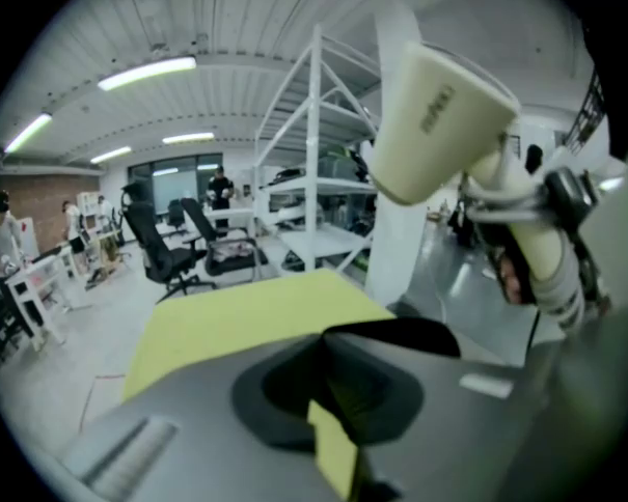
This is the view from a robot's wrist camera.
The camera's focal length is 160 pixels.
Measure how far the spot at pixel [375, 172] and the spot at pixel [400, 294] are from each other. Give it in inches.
My estimate is 45.2 inches.

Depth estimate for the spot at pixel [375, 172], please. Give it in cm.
Depth: 12.0 centimetres.

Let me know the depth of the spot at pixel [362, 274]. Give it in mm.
It's roughly 1385 millimetres from the lens.

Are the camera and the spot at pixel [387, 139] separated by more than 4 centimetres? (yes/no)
yes

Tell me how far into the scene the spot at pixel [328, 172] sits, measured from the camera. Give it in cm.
Maybe 93.0 centimetres.

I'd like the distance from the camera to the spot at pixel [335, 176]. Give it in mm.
The spot at pixel [335, 176] sits about 909 millimetres away.

